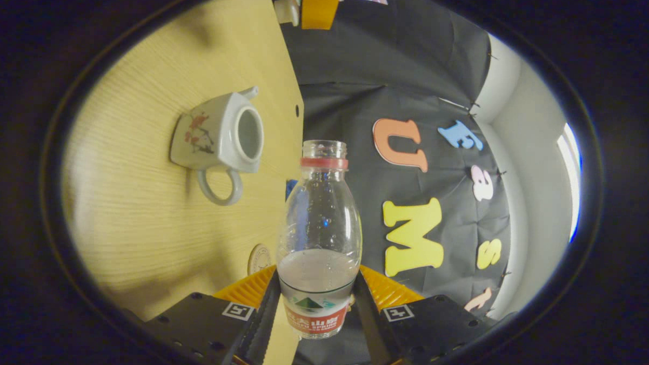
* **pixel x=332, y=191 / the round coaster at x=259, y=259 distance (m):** 0.272
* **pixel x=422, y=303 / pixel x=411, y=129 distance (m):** 1.084
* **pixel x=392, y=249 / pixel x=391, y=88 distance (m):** 1.212
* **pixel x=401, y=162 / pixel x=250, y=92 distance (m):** 0.832
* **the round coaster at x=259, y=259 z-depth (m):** 0.288
